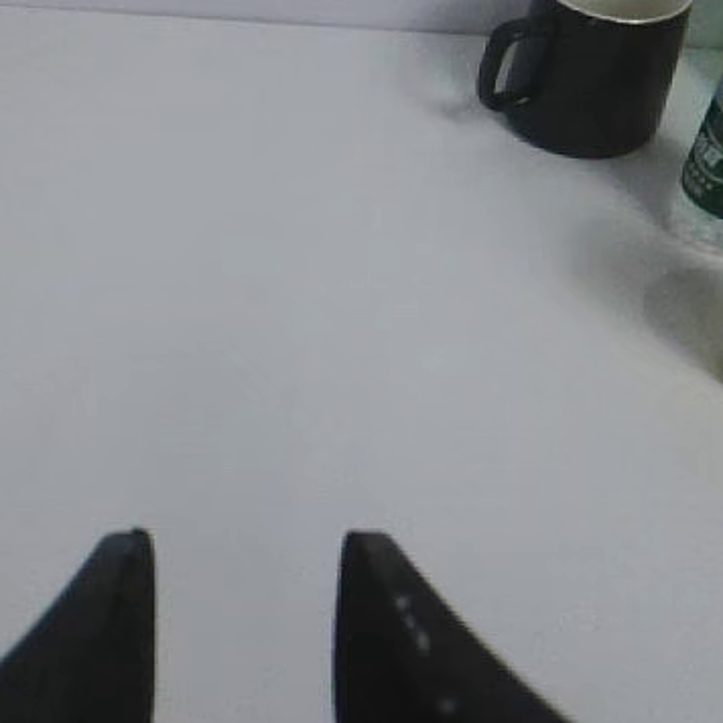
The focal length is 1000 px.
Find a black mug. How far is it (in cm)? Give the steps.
Position in the image: (602, 31)
Endpoints: (503, 24), (670, 75)
Size in the image = sqrt((670 - 503)**2 + (75 - 24)**2) = 175 px
True size ~ 9.7 cm
Distance from the camera = focal length * true size / size in the image = 1000 * 9.7 / 175 = 55.4 cm
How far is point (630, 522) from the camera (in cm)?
40.5
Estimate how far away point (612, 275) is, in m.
0.510
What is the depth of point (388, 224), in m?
0.535
